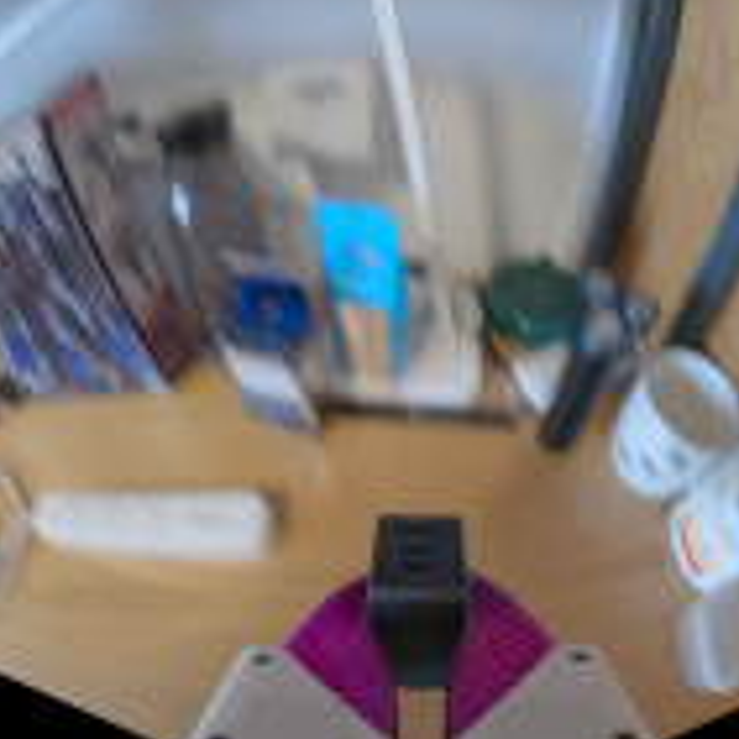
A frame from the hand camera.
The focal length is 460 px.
Which one's further back, point 138,689 or point 317,39?
Answer:
Point 317,39.
Camera distance of point 448,605?
Answer:
10.6 cm.
What is the distance between the camera and point 715,369?
Answer:
29.3 cm.
Give me the depth of point 144,725.
Answer:
22.3 cm.
Compared to point 731,537, how much farther from the lens is point 149,191?
Answer:
17.4 cm.
